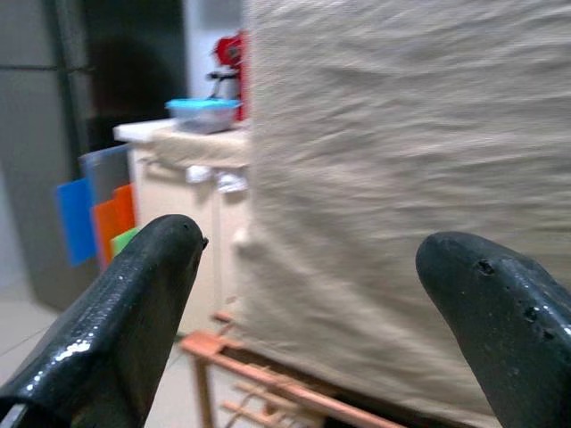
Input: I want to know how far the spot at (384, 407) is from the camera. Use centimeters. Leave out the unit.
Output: 36.8
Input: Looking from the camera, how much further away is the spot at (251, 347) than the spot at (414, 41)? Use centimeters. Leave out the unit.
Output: 15.4
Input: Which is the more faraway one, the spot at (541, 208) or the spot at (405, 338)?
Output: spot at (405, 338)
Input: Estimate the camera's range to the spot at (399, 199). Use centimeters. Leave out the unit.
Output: 27.7
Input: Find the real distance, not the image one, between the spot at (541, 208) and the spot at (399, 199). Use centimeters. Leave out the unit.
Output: 9.1
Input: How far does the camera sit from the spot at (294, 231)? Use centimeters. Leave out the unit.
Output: 32.9
